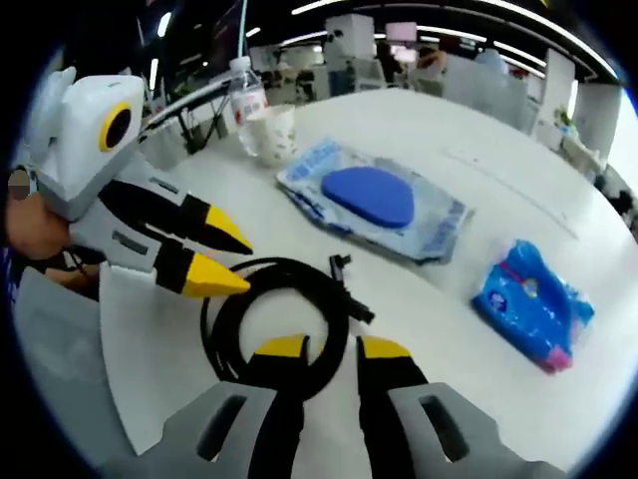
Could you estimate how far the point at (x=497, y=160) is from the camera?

11.3 in

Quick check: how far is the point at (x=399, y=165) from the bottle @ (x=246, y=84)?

10.2 in

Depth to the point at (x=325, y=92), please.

126.0 in

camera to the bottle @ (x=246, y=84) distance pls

9.4 in

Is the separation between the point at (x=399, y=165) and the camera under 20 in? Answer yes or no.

yes

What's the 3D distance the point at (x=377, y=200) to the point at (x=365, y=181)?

1.4 in

